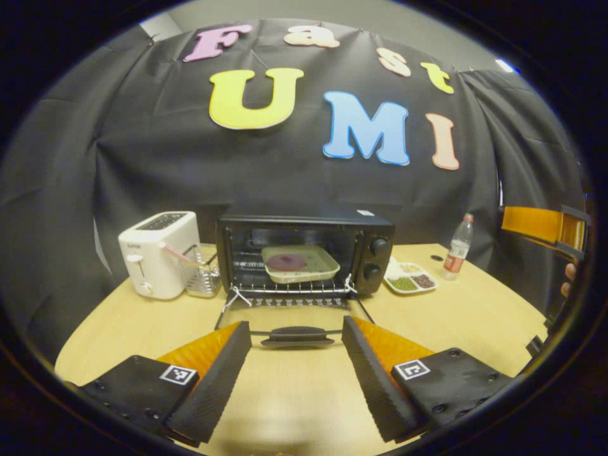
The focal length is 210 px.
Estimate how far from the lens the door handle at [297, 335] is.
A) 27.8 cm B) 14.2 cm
A
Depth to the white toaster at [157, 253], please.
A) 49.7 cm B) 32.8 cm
B
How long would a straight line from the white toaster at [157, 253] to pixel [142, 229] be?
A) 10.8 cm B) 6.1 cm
A
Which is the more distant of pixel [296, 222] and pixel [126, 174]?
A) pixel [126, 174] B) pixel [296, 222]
A
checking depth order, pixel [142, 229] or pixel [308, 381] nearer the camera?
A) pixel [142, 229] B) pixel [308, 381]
B
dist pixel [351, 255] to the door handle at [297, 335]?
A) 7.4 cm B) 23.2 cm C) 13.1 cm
B
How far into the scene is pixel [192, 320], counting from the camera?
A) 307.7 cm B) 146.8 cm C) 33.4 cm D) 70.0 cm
C
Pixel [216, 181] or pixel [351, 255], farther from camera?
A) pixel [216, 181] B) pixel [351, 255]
A
